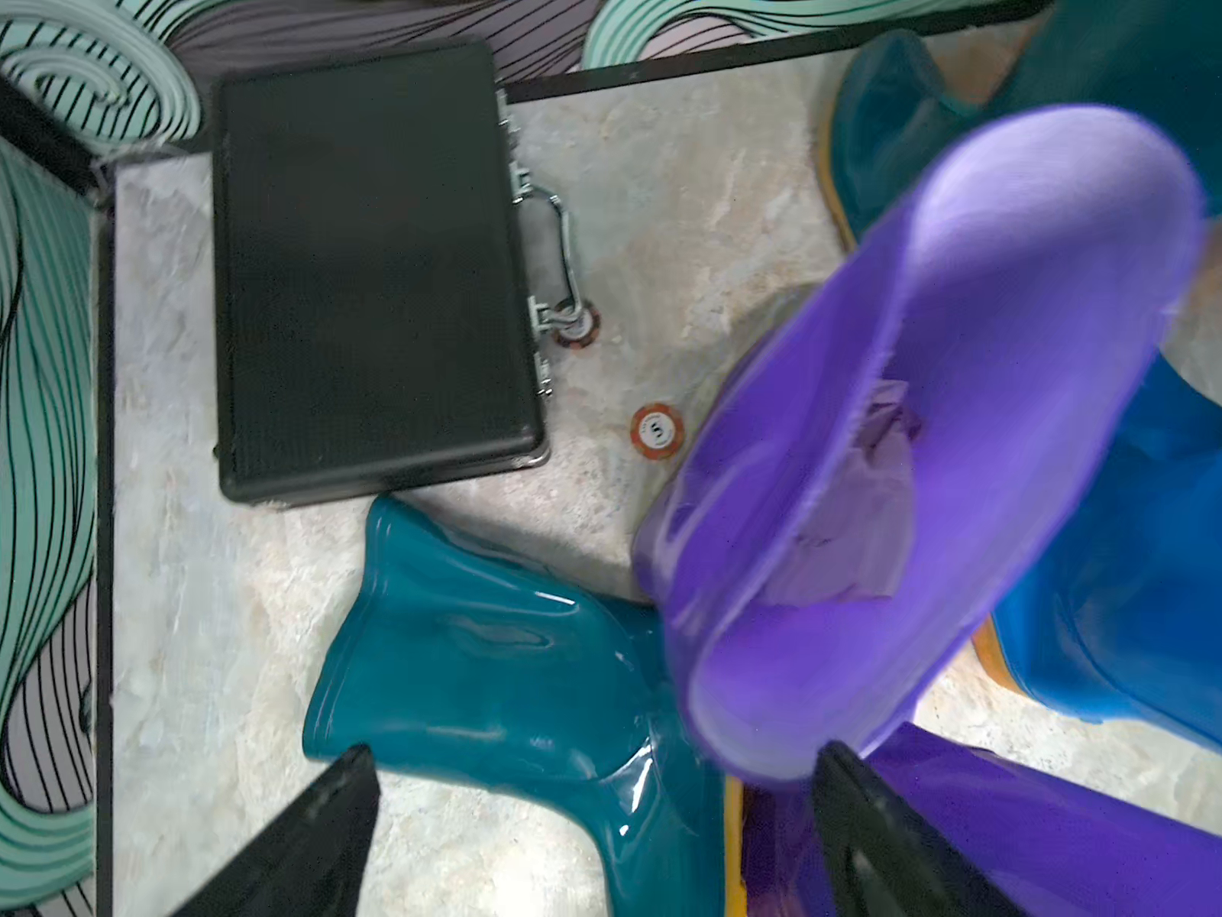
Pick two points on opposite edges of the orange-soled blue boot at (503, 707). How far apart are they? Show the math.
Actual span ≈ 26.2 cm
Opposite edges: (336, 637), (739, 806)
Span in the image = √((739 − 336)² + (806 − 637)²) = 437 px
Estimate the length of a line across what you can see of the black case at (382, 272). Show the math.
Actual span ≈ 20.1 cm
Opposite edges: (216, 293), (522, 255)
Span in the image = √((522 − 216)² + (293 − 255)²) = 308 px
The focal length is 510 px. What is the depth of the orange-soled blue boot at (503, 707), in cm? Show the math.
Depth = focal length × actual span / span in the image = 510 × 26.2 / 437 = 30.6 cm
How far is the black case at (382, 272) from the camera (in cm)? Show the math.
Depth = focal length × actual span / span in the image = 510 × 20.1 / 308 = 33.3 cm
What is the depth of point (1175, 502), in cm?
23.8
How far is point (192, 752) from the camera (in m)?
0.35
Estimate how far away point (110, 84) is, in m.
0.41
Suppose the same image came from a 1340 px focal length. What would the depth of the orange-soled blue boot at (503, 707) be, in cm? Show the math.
Depth = focal length × actual span / span in the image = 1340 × 26.2 / 437 = 80.3 cm
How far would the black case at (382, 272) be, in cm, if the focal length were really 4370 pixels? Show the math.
Depth = focal length × actual span / span in the image = 4370 × 20.1 / 308 = 285.2 cm
